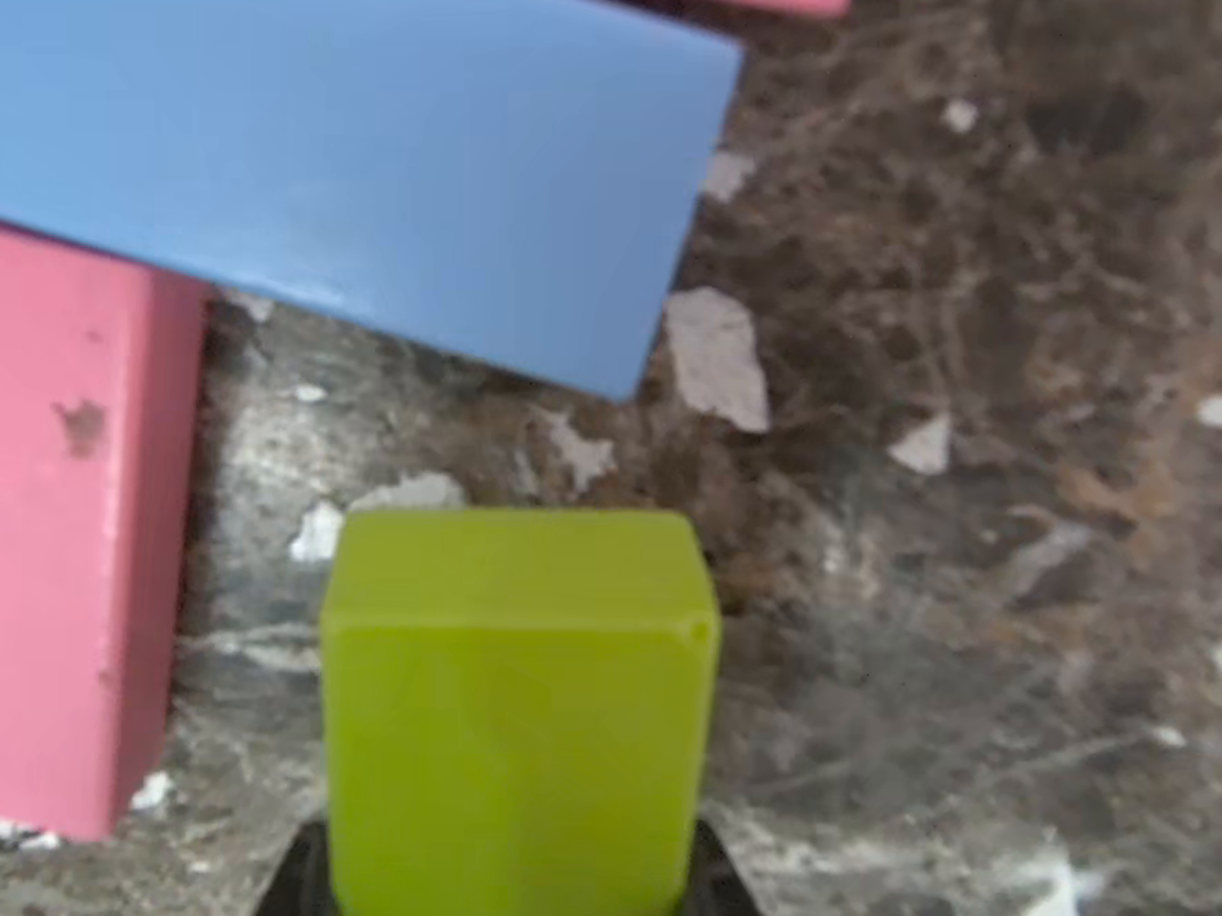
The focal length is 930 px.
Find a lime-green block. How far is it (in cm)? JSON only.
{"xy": [522, 635], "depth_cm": 6.9}
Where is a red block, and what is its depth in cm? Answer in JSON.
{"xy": [15, 348], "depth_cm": 8.2}
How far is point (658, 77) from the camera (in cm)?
7.0
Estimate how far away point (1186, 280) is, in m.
0.087
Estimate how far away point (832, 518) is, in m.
0.097
